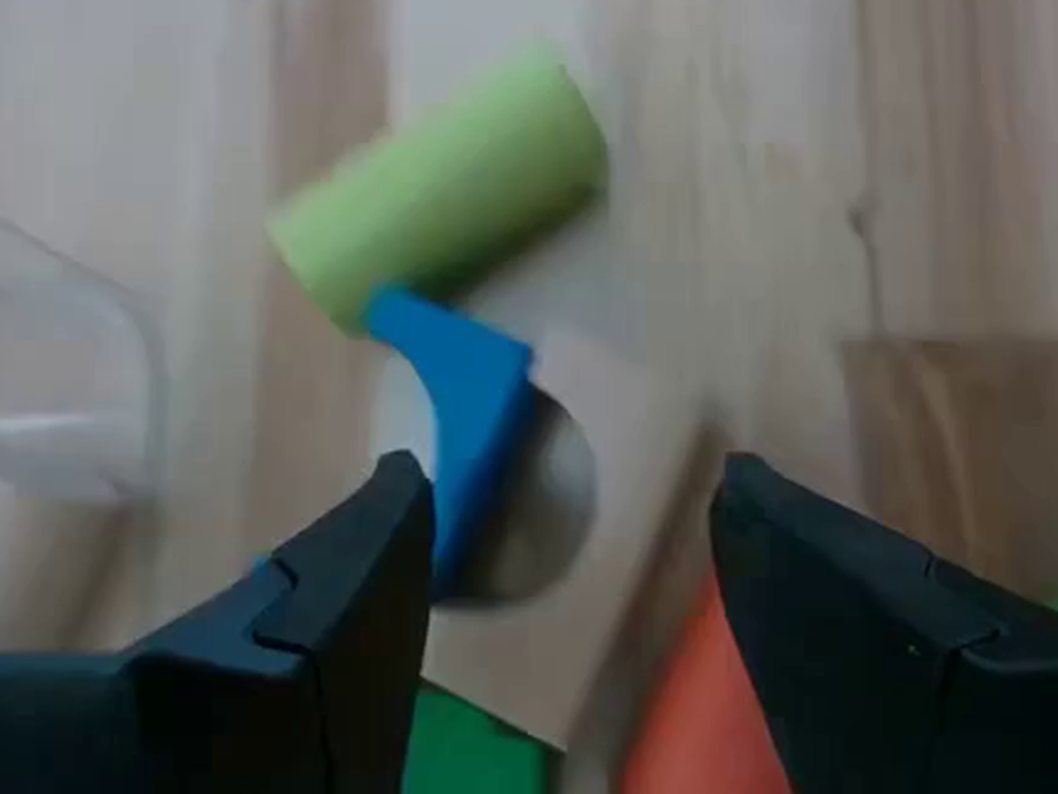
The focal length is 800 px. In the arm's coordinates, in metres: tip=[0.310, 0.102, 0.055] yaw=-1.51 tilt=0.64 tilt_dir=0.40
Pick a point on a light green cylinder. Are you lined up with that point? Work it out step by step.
Light green cylinder: at (440, 181)
Spot straight below the gripper: (589, 506)
Error right in the picture ~ -0.025 m
Error up in the picture ~ 0.058 m
Picture right, in the arm's axes = (cos(yaw), sin(yaw)) = (cos(-1.51), sin(-1.51)) = (0.061, -0.998)
Picture up, in the arm's axes = (-sin(yaw), cos(yaw)) = (0.998, 0.061)
Move = error right * picture right + error up * picture up = -0.025 * (0.061, -0.998) + 0.058 * (0.998, 0.061) = (0.056, 0.028) m
Goal = tip + move = (0.310, 0.102) + (0.056, 0.028) = (0.366, 0.130) m
Distance to move = sqrt(0.056**2 + 0.028**2) = 0.063 m
Lined up (within 0.02 m)? 0.063 >= 0.02, so no
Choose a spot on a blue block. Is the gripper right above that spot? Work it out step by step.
Blue block: at (467, 413)
Spot straight below the gripper: (589, 506)
Error right in the picture ~ -0.019 m
Error up in the picture ~ 0.015 m
Picture right, in the arm's axes = (cos(yaw), sin(yaw)) = (cos(-1.51), sin(-1.51)) = (0.061, -0.998)
Picture up, in the arm's axes = (-sin(yaw), cos(yaw)) = (0.998, 0.061)
Move = error right * picture right + error up * picture up = -0.019 * (0.061, -0.998) + 0.015 * (0.998, 0.061) = (0.014, 0.020) m
Goal = tip + move = (0.310, 0.102) + (0.014, 0.020) = (0.324, 0.122) m
Distance to move = sqrt(0.014**2 + 0.020**2) = 0.024 m
Lined up (within 0.02 m)? 0.024 >= 0.02, so no
